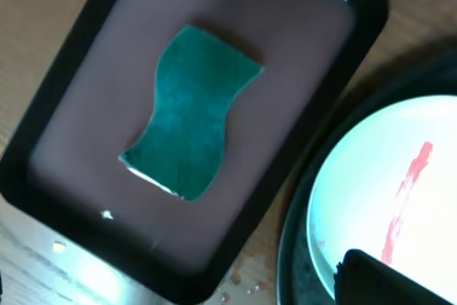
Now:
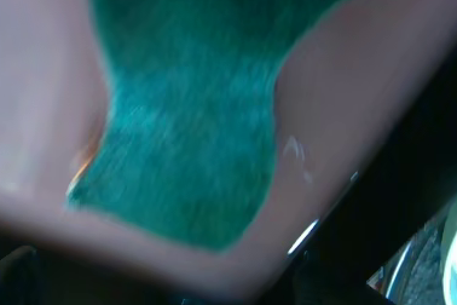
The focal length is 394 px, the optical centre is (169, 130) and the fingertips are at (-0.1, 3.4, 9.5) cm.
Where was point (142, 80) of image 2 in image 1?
[170, 101]
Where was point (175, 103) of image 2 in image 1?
[183, 111]
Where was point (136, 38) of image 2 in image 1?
[173, 81]
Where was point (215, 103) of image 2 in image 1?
[200, 115]
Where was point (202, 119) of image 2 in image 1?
[194, 121]
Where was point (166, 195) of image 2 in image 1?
[170, 158]
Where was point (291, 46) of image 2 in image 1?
[233, 96]
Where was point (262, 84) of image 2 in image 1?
[221, 112]
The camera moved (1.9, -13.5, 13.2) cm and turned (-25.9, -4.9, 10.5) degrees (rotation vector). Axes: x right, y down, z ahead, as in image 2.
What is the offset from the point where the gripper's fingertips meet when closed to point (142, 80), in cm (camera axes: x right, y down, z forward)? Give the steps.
Match in image 1: (170, 101)
Lens distortion: small
Corrected for the turn = (170, 101) rotated by (25.9, 4.9, -10.5) degrees = (183, -101)
Disparity in y = -101 − 80 = -181 px
Pixels from centre = -101 − 130 = -231 px
Depth = (focal length × move down − pixels from centre × move ahead) / disparity = (394 × (-13.5) − (-231) × 13.2) / (-181) = (-5319 − (-3049.2)) / (-181) = -2269.8 / (-181) = 12.5 cm
Right of the camera = (x − centre x) × depth / focal length = (142 − 169) × 12.5 / 394 = -0.9 cm
Down from the camera = (y − centre y) × depth / focal length = (80 − 130) × 12.5 / 394 = -1.6 cm
From the fingertips = (right, down, depth) − fingertips = (-0.9, -1.6, 12.5) − (-0.1, 3.4, 9.5) = (-0.8, -5.0, 3.0) cm
Would the fingertips close on that exact spot? no
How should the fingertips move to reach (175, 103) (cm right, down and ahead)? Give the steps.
Match in image 1: (183, 111)
Lens distortion: small
Corrected for the turn = (183, 111) rotated by (25.9, 4.9, -10.5) degrees = (199, -91)
Disparity in y = -91 − 103 = -194 px
Pixels from centre = -91 − 130 = -221 px
Depth = (focal length × move down − pixels from centre × move ahead) / disparity = (394 × (-13.5) − (-221) × 13.2) / (-194) = (-5319 − (-2917.2)) / (-194) = -2401.8 / (-194) = 12.4 cm
Right of the camera = (x − centre x) × depth / focal length = (175 − 169) × 12.4 / 394 = 0.2 cm
Down from the camera = (y − centre y) × depth / focal length = (103 − 130) × 12.4 / 394 = -0.8 cm
From the fingertips = (right, down, depth) − fingertips = (0.2, -0.8, 12.4) − (-0.1, 3.4, 9.5) = (0.3, -4.2, 2.9) cm
Would the fingertips close on that exact spot? no
